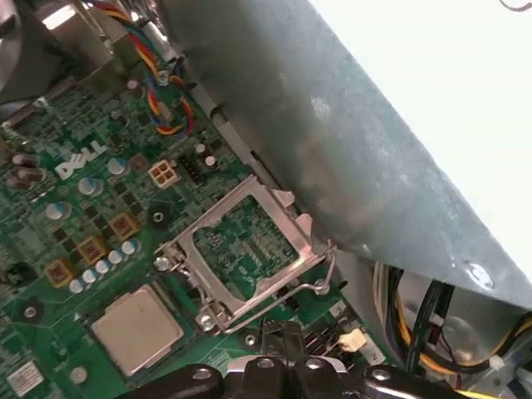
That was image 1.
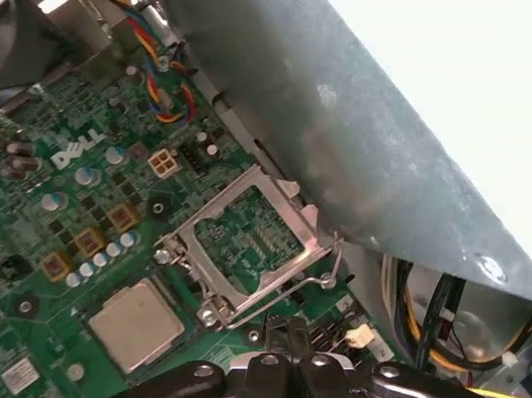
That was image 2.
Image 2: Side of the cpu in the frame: left.
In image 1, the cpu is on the left.
